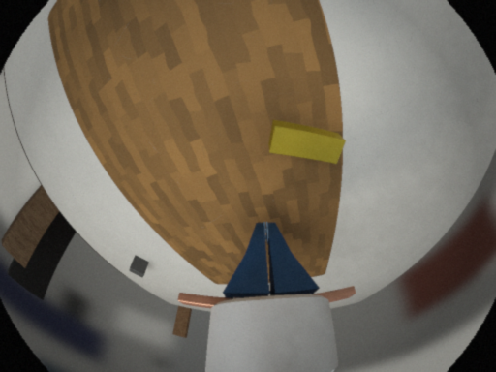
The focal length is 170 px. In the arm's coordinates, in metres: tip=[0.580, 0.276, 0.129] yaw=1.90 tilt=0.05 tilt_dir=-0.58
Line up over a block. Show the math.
Block: pixel (305, 141)
Going straight down, the gripper lands at: (264, 194)
Error right in the picture: about 0.025 m
Error up in the picture: about 0.062 m
Picture right, in the arm's axes = (cos(yaw), sin(yaw)) = (cos(1.90), sin(1.90)) = (-0.323, 0.946)
Picture up, in the arm's axes = (-sin(yaw), cos(yaw)) = (-0.946, -0.323)
Move = error right * picture right + error up * picture up = 0.025 * (-0.323, 0.946) + 0.062 * (-0.946, -0.323) = (-0.067, 0.004) m
New position = tip + move = (0.580, 0.276) + (-0.067, 0.004) = (0.513, 0.280) m
Length of the move = sqrt((-0.067)^2 + 0.004^2) = 0.067 m
Lined up to begin with (within 0.02 m)? 0.067 >= 0.02, so no
